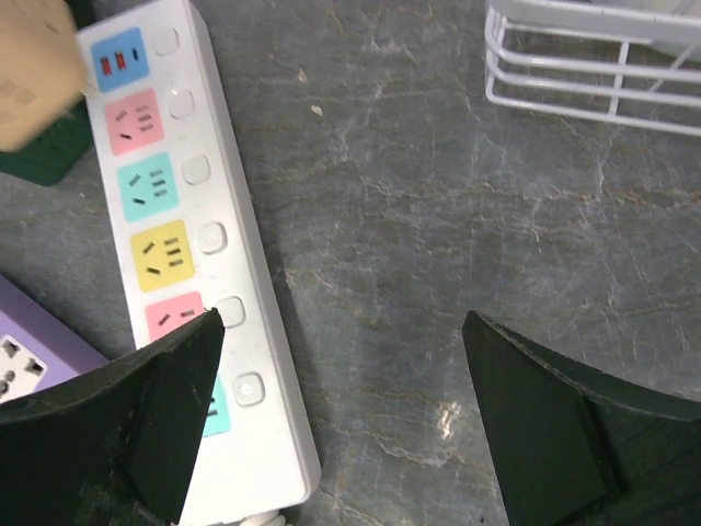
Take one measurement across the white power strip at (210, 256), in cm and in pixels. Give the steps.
Real size: about 8.0 cm
Opposite edges: (123, 278), (260, 245)
Apparent size = sqrt((260 - 123)^2 + (278 - 245)^2) = 141 px
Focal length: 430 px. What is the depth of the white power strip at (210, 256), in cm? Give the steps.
Depth = focal length * real size / apparent size = 430 * 8.0 / 141 = 24.4 cm
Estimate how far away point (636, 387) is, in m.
0.08
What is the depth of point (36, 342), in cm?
24.0
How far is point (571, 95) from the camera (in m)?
0.24
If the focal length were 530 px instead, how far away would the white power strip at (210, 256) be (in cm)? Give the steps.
Depth = focal length * real size / apparent size = 530 * 8.0 / 141 = 30.1 cm
